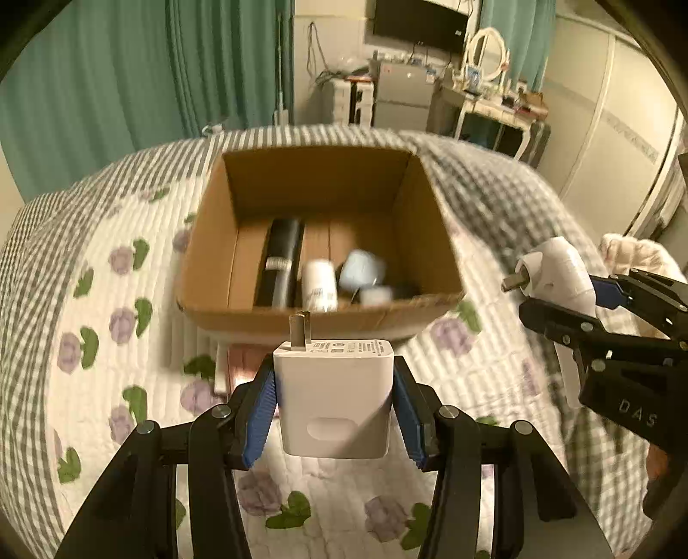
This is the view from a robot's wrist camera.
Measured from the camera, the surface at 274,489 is 175 millimeters away.
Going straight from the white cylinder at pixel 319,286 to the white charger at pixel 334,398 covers 175 millimeters.
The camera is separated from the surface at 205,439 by 63 millimeters.
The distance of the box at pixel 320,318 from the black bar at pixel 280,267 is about 123 millimeters.
